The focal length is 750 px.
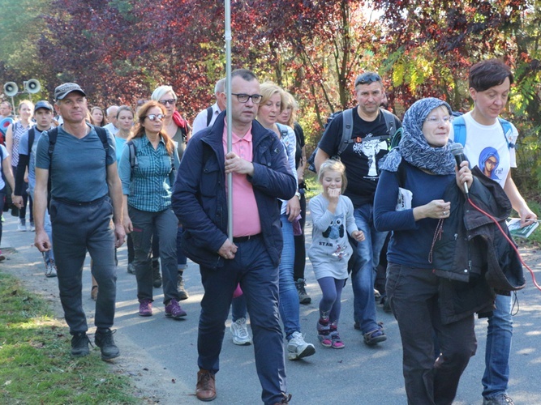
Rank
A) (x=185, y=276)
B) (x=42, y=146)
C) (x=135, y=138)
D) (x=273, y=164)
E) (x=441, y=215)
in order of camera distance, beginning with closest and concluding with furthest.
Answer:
1. (x=441, y=215)
2. (x=273, y=164)
3. (x=42, y=146)
4. (x=135, y=138)
5. (x=185, y=276)

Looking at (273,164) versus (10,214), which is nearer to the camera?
(273,164)

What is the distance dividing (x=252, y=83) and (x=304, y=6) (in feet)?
29.7

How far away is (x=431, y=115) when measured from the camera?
13.3ft

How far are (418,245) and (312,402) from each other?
1.54m

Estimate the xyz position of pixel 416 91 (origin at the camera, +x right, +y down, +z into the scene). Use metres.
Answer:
(2.55, -1.95, 13.09)

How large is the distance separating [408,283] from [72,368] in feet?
9.13

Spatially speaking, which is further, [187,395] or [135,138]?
[135,138]

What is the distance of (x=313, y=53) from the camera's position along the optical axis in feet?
56.3

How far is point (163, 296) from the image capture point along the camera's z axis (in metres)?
8.15

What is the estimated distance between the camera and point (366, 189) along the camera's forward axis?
6.36 metres

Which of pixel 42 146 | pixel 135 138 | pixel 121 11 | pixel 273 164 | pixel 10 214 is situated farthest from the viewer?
pixel 121 11

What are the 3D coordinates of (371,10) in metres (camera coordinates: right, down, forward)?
(2.02, -3.85, 15.07)

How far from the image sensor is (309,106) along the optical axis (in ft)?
64.2

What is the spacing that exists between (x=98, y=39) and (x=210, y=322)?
19.1 meters

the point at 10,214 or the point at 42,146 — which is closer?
the point at 42,146

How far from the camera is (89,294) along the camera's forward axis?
326 inches

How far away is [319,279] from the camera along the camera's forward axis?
240 inches

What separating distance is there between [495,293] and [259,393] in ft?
6.38

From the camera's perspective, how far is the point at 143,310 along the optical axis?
7363mm

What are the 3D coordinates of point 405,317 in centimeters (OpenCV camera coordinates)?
(73, 63, 408)

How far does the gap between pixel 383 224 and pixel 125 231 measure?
278cm

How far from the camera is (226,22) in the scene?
467 centimetres
